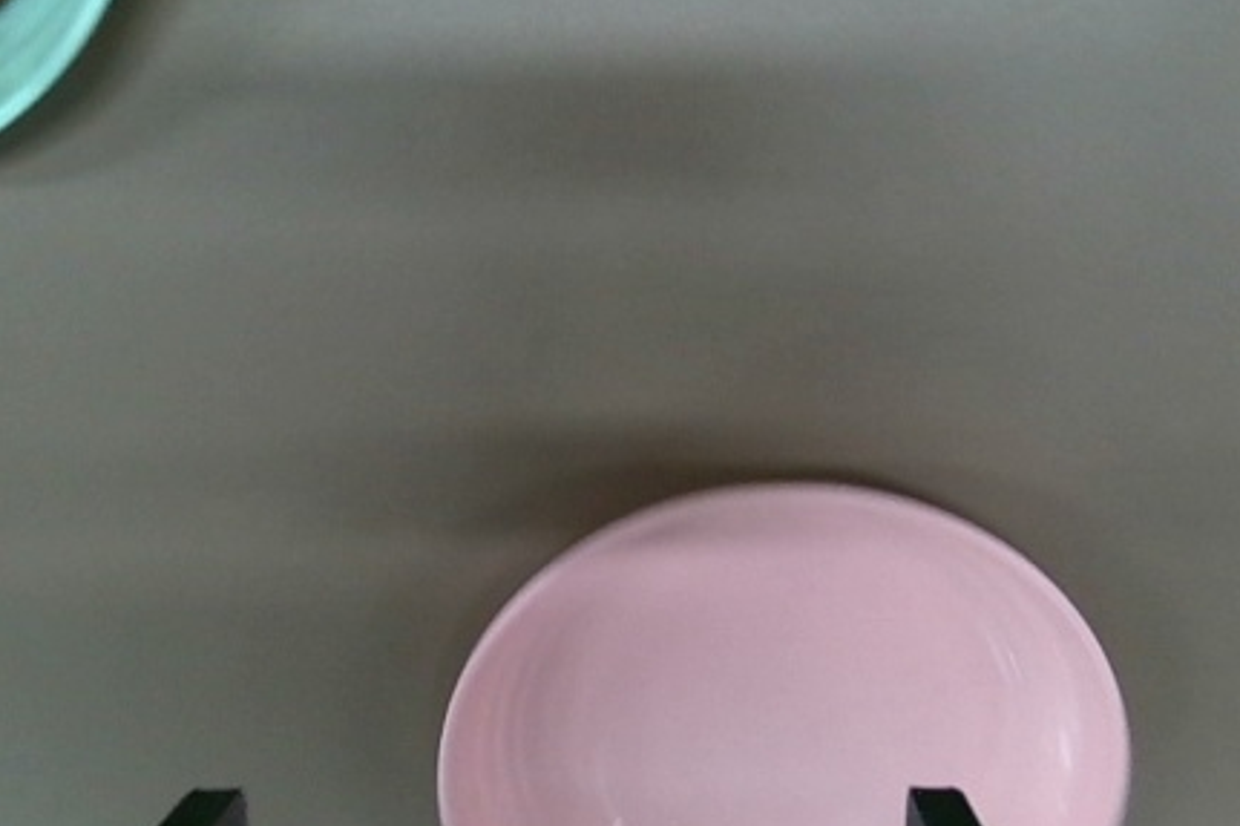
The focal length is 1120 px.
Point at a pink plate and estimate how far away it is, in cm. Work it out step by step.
Pixel: (786, 758)
Endpoints: (438, 768), (1129, 768)
Span in the image = 1129 - 438 = 691 px
Physical span ≈ 19.9 cm
Depth = focal length * physical span / span in the image = 1120 * 19.9 / 691 = 32.3 cm
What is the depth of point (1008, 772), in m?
0.338
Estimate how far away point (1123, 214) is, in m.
0.284
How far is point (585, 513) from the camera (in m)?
0.316
